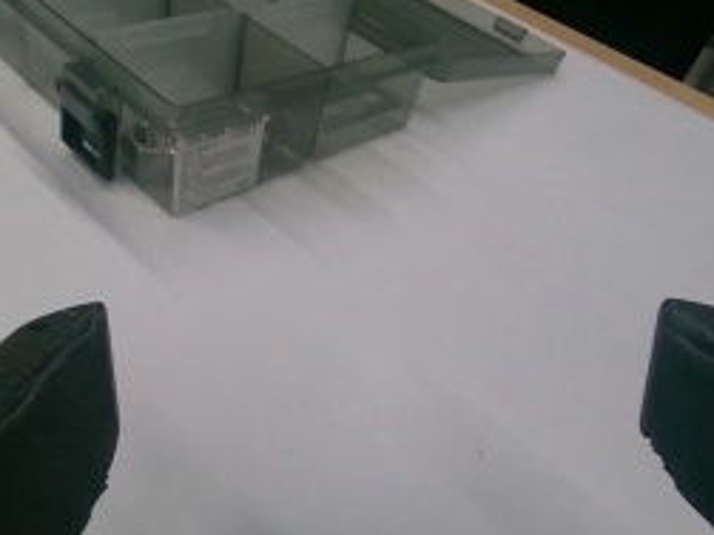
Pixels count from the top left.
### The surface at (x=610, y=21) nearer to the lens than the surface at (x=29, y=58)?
no

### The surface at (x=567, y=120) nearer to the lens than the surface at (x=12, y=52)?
no

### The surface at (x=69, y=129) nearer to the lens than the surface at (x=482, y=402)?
no

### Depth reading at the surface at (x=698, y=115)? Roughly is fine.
About 38 cm.

